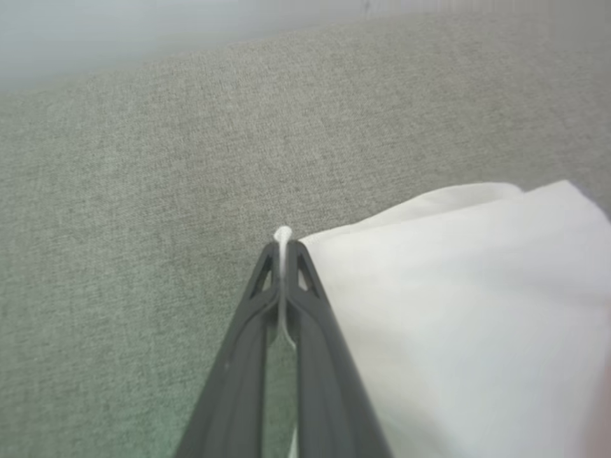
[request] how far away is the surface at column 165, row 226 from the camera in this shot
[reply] 11.7 centimetres
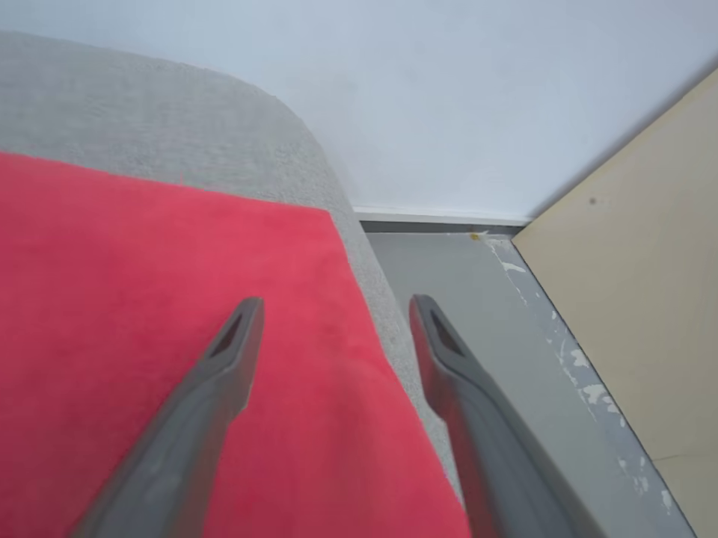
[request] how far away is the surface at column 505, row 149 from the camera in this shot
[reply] 58.1 centimetres
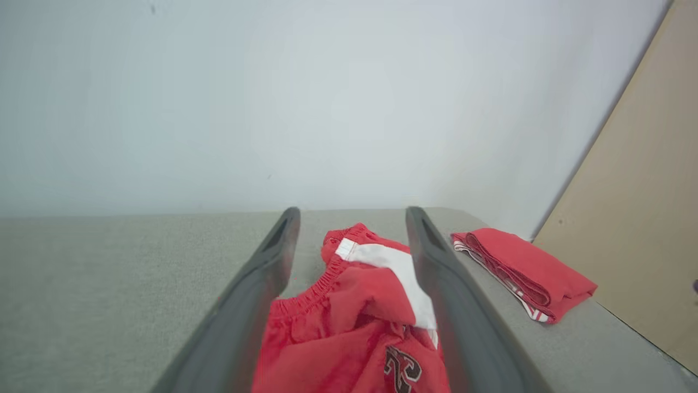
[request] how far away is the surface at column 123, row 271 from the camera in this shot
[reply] 23.7 centimetres
